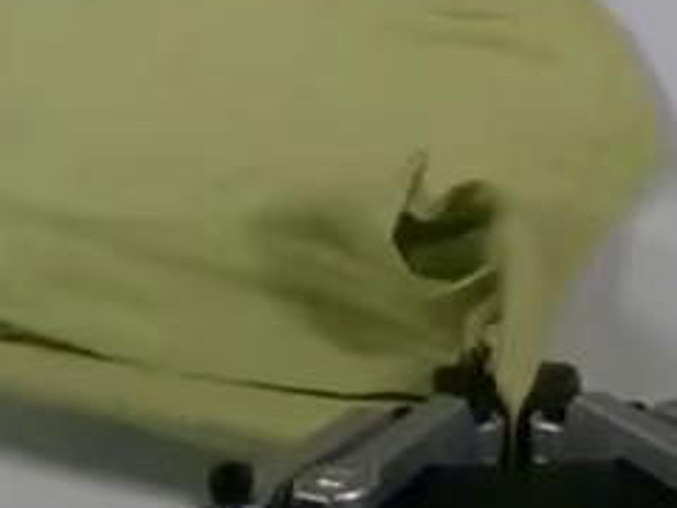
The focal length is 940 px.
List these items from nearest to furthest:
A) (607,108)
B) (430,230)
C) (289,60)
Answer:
(430,230) < (607,108) < (289,60)

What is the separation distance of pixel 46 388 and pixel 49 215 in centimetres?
6.5

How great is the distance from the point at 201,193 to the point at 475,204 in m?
0.10

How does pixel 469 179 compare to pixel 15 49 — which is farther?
pixel 15 49

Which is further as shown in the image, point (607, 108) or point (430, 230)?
point (607, 108)

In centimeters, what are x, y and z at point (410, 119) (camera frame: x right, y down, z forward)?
(2.7, -4.9, 34.1)

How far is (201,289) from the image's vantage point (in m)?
0.29

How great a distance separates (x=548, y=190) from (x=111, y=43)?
0.651 feet

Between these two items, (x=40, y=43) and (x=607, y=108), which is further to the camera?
(x=40, y=43)

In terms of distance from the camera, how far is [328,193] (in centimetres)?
30.1

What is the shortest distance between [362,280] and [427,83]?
0.374 feet

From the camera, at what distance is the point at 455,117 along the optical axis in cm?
34.0

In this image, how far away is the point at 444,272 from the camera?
27.9cm

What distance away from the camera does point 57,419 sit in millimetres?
280

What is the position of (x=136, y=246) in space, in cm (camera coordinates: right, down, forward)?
(-6.1, -0.3, 30.2)

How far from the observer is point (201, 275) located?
0.29 m

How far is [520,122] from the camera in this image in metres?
0.33

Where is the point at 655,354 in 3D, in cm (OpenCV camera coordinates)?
(9.2, 2.9, 26.4)

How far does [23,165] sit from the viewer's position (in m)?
0.34

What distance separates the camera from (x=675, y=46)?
0.37 metres

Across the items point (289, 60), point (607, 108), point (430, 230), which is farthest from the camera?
point (289, 60)

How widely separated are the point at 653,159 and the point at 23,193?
8.52 inches

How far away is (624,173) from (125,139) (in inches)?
7.04
